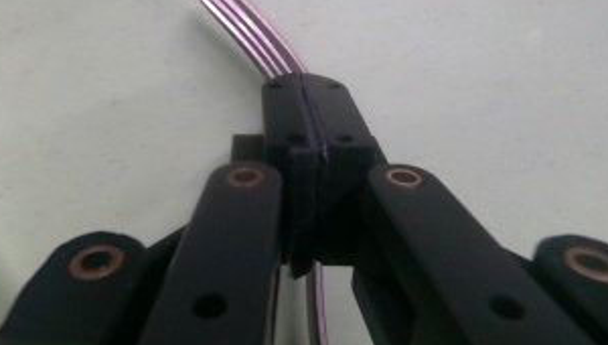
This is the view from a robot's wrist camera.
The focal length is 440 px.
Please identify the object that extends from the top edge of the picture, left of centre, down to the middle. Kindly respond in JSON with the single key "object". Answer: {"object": "a thin, curved, shiny item with lengthwise pinkish-silver and dark stripes"}
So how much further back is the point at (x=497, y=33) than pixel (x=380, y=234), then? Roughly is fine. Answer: 7 cm.
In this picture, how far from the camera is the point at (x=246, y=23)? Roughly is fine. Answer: 12 cm.
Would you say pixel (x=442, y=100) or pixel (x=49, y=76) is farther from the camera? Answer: Pixel (x=442, y=100).
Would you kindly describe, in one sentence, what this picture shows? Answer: A black robotic gripper with copper-coloured rings at its joints is closed around a thin, curved, shiny striped item above a plain pale surface.
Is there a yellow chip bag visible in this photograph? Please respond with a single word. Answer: No
